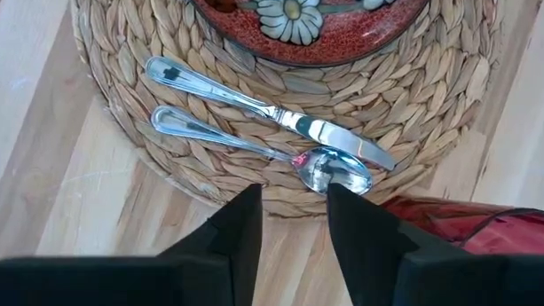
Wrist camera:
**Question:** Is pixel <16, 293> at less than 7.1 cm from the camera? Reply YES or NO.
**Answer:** YES.

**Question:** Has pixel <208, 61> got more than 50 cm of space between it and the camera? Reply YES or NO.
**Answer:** NO.

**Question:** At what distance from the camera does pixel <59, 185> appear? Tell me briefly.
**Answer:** Measured from the camera, pixel <59, 185> is 23 cm away.

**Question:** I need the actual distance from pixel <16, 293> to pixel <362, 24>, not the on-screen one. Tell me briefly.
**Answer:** The Euclidean distance from pixel <16, 293> to pixel <362, 24> measures 25 cm.

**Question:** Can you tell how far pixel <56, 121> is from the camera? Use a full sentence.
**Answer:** From the viewpoint of this photo, pixel <56, 121> is 23 cm away.

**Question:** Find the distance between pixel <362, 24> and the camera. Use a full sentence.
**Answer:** As far as I can tell, pixel <362, 24> is 23 cm from the camera.

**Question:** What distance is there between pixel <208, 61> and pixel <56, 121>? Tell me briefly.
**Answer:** The Euclidean distance from pixel <208, 61> to pixel <56, 121> measures 13 cm.

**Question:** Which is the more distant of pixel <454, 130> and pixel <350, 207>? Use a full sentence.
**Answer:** Depth comparison of pixel <454, 130> and pixel <350, 207>: the farther is pixel <454, 130>.

